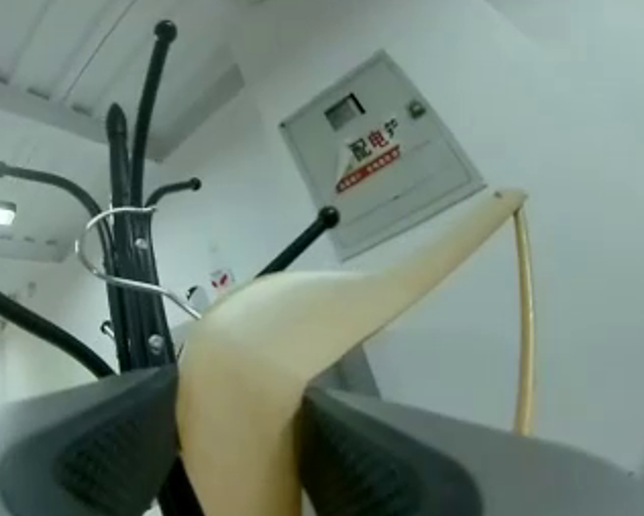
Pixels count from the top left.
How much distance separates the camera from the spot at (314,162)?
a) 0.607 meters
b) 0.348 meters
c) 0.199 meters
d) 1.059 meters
d) 1.059 meters
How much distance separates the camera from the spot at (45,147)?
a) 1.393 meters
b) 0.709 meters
a) 1.393 meters
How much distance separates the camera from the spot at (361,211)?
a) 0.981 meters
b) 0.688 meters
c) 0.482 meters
a) 0.981 meters
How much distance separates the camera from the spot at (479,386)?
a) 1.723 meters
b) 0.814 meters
b) 0.814 meters
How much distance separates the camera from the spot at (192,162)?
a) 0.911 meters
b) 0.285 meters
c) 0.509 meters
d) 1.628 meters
d) 1.628 meters
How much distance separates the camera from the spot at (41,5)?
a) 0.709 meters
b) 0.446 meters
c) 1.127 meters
a) 0.709 meters
